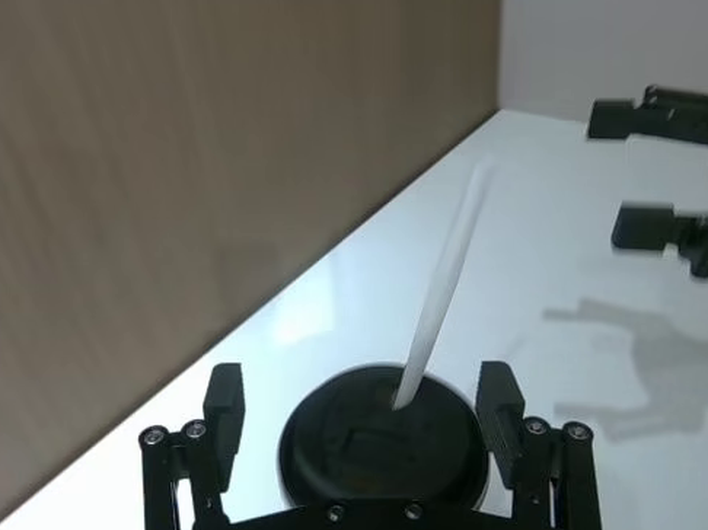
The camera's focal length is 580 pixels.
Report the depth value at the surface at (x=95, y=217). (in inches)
~13.0 inches

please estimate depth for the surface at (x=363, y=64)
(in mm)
~523 millimeters

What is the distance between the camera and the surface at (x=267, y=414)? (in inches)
~15.8 inches

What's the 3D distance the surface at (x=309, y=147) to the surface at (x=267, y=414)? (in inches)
~8.8 inches

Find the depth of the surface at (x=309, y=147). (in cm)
~49.0 centimeters

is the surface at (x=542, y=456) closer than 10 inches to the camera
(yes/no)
yes

